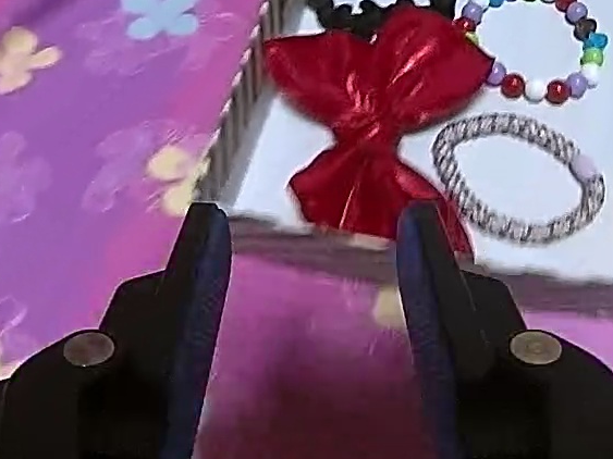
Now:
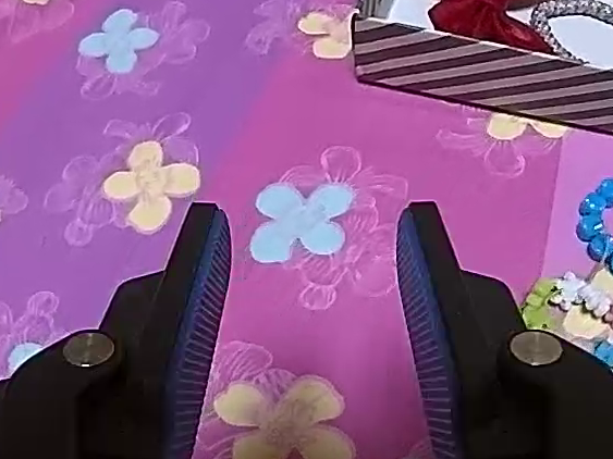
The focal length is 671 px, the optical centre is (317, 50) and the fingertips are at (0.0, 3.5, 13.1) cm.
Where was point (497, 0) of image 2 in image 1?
[386, 141]
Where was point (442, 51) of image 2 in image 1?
[311, 242]
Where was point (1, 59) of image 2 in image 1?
out of view
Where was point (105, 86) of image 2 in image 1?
out of view
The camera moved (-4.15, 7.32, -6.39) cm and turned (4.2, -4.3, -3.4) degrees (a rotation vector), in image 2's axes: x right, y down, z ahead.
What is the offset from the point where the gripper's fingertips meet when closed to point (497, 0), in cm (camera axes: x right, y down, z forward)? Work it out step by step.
Match in image 1: (386, 141)
Lens distortion: small
Corrected for the turn = (386, 141) rotated by (-4.2, 4.3, 3.4) degrees = (431, 198)
Parallax in y = 198 − 0 = 198 px
Pixels from centre = 198 − 50 = 148 px
Depth = (focal length × move down − pixels from centre × move ahead) ÷ parallax = (671 × 7.32 − 148 × (-6.39)) ÷ 198 = (4911.72 − (-945.72)) ÷ 198 = 5857.44 ÷ 198 = 29.6 cm
Right of the camera ≈ 8.2 cm
Down from the camera ≈ -2.3 cm
Offset = (right, down, depth) − fingertips = (8.2, -2.3, 29.6) − (0.0, 3.5, 13.1) = (8.2, -5.8, 16.5) cm
Between the fingers? no
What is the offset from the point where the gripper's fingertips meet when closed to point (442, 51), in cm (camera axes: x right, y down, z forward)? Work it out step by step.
Match in image 1: (311, 242)
Lens distortion: small
Corrected for the turn = (311, 242) rotated by (-4.2, 4.3, 3.4) degrees = (349, 298)
Parallax in y = 298 − 51 = 247 px
Pixels from centre = 298 − 50 = 248 px
Depth = (focal length × move down − pixels from centre × move ahead) ÷ parallax = (671 × 7.32 − 248 × (-6.39)) ÷ 247 = (4911.72 − (-1584.72)) ÷ 247 = 6496.44 ÷ 247 = 26.3 cm
Right of the camera = (x − centre x) × depth ÷ focal length = (442 − 317) × 26.3 ÷ 671 = 4.9 cm
Down from the camera = (y − centre y) × depth ÷ focal length = (51 − 50) × 26.3 ÷ 671 = 0.0 cm
Offset = (right, down, depth) − fingertips = (4.9, 0.0, 26.3) − (0.0, 3.5, 13.1) = (4.9, -3.5, 13.2) cm
Between the fingers? no
